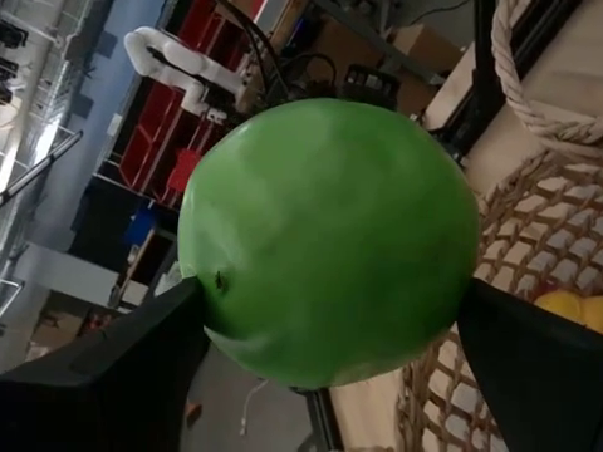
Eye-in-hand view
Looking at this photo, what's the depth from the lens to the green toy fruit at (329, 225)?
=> The green toy fruit at (329, 225) has a depth from the camera of 9 cm.
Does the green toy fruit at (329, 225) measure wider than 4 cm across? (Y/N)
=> Y.
